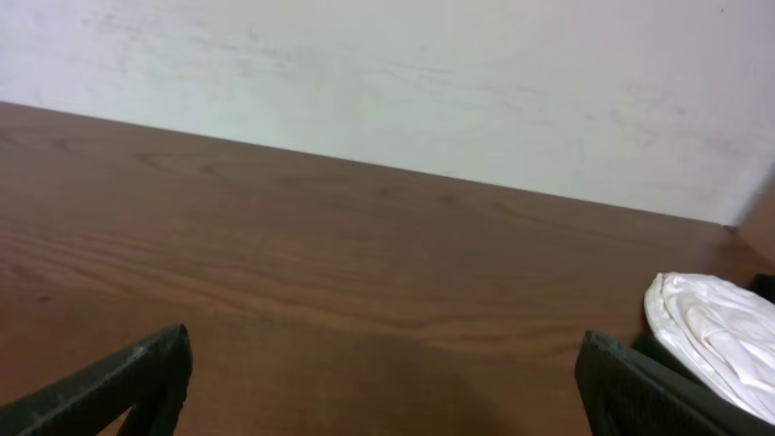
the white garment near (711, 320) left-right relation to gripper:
Right.
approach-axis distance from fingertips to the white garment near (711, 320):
0.216 meters.
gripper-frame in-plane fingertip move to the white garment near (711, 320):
Right by 0.300 meters; down by 0.164 meters.
